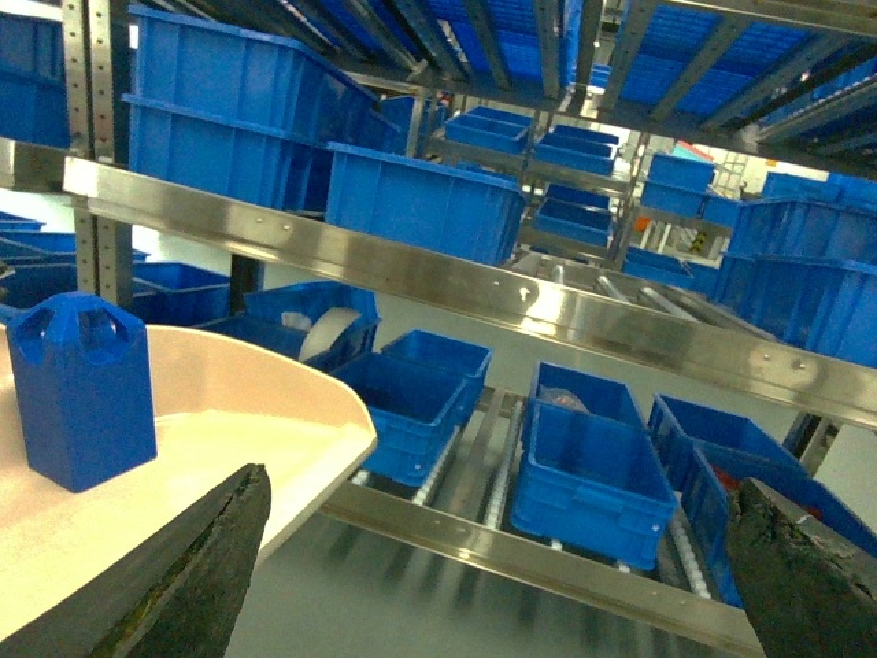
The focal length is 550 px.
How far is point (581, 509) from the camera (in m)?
1.17
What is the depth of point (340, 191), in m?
1.02
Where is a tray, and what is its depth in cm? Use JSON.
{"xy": [236, 405], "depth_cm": 35.4}
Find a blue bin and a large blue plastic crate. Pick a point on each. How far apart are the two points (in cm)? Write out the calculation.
Blue bin: pixel (595, 492), depth ≈ 114.8 cm
Large blue plastic crate: pixel (461, 213), depth ≈ 98.4 cm
Difference in the image plane ≈ 61.7 cm
Depth difference = 114.8 − 98.4 = 16.4 cm
Distance = √(difference in the image plane² + depth difference²) = √(61.7² + 16.4²) = 63.8 cm
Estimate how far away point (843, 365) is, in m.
0.89
